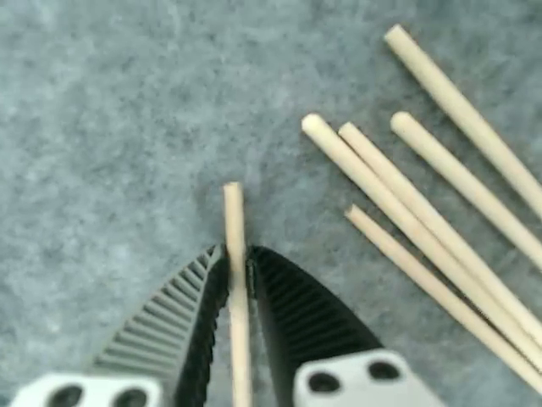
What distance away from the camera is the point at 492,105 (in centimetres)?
11.7

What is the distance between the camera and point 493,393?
6.07 inches

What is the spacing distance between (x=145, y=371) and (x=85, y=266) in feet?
0.224

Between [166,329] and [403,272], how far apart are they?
8.5 cm

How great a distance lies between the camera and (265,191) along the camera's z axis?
4.93 inches

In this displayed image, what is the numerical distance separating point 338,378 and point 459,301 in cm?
8.0

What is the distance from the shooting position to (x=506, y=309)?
132mm

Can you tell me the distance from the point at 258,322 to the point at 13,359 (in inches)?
3.83

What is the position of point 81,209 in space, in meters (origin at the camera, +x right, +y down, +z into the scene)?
(-0.062, 0.001, 0.127)

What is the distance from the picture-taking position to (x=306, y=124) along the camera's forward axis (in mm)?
115

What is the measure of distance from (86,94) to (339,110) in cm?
7.6

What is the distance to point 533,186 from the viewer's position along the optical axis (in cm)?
12.0

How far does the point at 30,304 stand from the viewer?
0.139m

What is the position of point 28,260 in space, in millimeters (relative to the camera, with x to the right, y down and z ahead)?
(-84, 19, 133)

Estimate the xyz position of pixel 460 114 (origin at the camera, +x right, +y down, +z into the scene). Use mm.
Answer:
(56, -27, 114)

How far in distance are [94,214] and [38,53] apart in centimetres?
5.0

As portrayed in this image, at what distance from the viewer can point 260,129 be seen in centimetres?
11.8

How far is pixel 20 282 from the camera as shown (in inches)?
5.35
